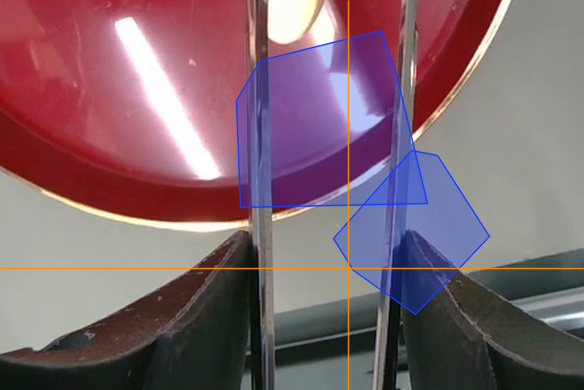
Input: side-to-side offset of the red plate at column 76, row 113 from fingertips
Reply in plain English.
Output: Maybe 12.9 centimeters left.
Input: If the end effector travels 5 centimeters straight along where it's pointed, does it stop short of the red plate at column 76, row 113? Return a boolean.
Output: true
